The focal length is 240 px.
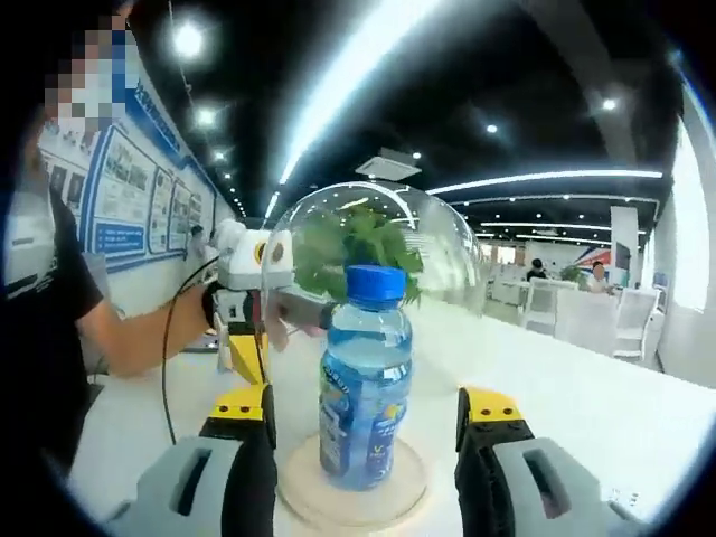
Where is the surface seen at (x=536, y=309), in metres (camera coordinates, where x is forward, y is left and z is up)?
(1.624, -1.429, -0.281)

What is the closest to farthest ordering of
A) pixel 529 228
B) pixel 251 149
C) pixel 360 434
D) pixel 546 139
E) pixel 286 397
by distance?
pixel 360 434
pixel 286 397
pixel 546 139
pixel 251 149
pixel 529 228

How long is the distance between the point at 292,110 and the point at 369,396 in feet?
11.129

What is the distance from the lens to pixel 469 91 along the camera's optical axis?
178.8cm

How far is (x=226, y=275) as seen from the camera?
21.8 centimetres

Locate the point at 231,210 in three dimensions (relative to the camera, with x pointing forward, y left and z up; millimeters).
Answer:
(6102, 4121, 1971)

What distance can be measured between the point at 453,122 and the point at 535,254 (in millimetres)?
3945

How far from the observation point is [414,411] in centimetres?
31.9

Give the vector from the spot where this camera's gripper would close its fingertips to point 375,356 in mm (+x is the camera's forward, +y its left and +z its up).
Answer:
(14, 6, 5)

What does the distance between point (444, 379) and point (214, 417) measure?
44.0cm

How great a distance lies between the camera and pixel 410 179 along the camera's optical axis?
435.9cm

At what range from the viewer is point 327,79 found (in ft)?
6.256

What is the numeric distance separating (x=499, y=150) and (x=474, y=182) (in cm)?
115.4

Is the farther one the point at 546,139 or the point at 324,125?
the point at 324,125

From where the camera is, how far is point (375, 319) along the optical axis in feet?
0.480

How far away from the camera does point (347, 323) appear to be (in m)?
0.149

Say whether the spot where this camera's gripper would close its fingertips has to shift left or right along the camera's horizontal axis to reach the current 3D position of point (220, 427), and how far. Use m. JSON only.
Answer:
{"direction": "left", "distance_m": 0.064}

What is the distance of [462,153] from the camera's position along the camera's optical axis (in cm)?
309.8

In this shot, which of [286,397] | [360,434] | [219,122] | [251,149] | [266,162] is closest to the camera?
[360,434]

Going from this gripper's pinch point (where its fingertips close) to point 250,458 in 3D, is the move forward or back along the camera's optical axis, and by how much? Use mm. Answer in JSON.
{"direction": "back", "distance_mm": 74}

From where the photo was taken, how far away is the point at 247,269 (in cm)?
22.3

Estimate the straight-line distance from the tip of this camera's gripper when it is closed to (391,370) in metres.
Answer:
0.016

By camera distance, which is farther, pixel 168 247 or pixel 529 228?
pixel 529 228

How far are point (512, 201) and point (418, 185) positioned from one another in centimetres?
213.4

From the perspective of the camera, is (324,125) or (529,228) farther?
(529,228)

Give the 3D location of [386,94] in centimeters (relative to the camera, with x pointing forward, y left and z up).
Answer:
(213.5, -21.7, 209.5)

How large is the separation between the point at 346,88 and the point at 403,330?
2927 mm
